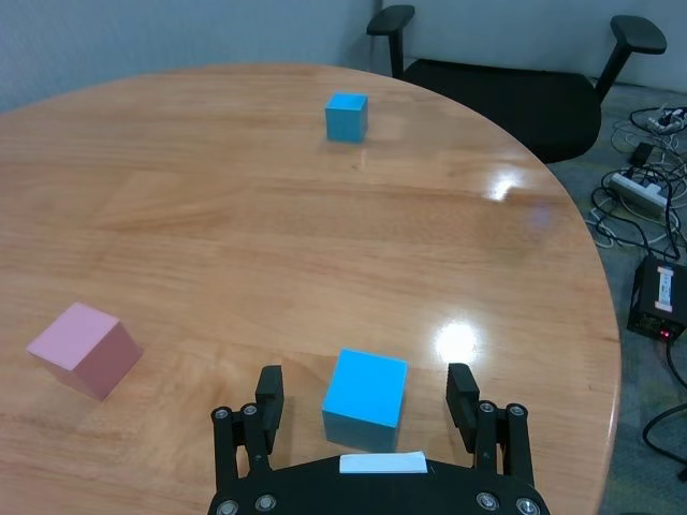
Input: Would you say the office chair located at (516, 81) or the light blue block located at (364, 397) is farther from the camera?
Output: the office chair
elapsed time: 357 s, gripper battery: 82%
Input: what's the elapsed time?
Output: 357 s
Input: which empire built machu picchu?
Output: machu picchu was built by the inca empire.
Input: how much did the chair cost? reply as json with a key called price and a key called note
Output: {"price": null, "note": "can't tell the price from a photo"}
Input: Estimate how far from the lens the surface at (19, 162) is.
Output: 37.2 cm
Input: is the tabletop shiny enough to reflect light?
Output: yes, it is
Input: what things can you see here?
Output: there's a round wooden table with some blue and pink blocks on it, a black gripper, a black chair, and some cables and a power strip on the floor.
